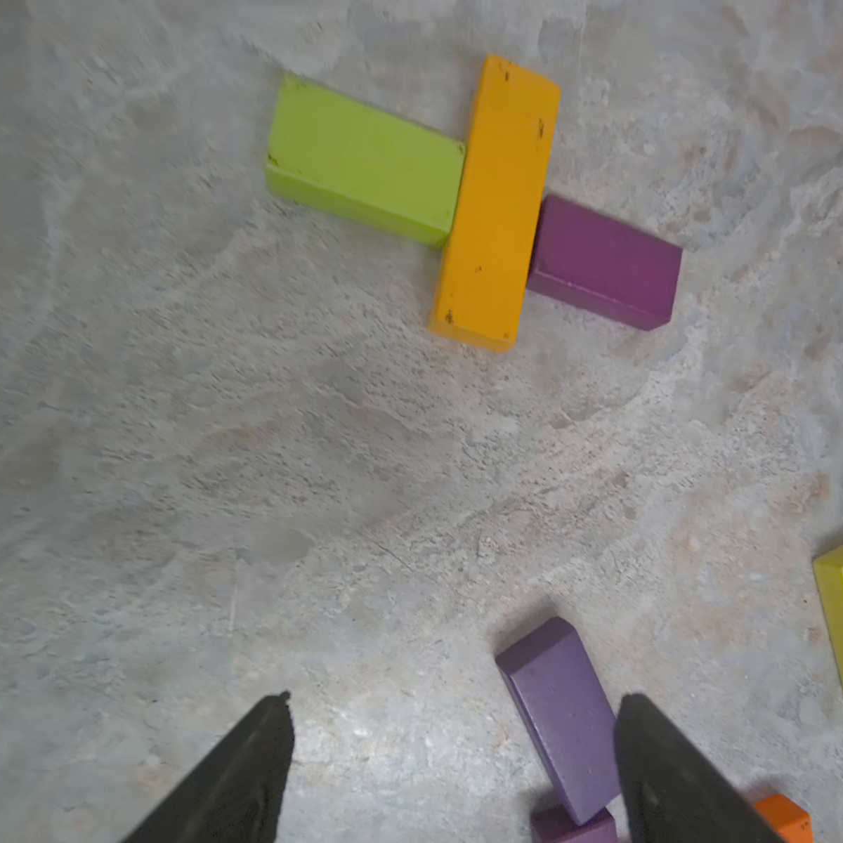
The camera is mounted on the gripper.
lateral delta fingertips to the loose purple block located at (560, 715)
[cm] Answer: 3.6 cm right
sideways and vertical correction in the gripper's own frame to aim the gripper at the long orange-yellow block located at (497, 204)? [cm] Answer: 1.4 cm right, then 8.4 cm up
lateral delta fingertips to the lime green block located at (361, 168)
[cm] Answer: 3.0 cm left
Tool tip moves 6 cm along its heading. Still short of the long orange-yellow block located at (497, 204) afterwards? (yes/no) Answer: yes
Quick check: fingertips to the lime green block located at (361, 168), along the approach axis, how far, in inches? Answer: about 4.2 in
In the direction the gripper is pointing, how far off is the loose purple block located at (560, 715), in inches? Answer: about 1.7 in
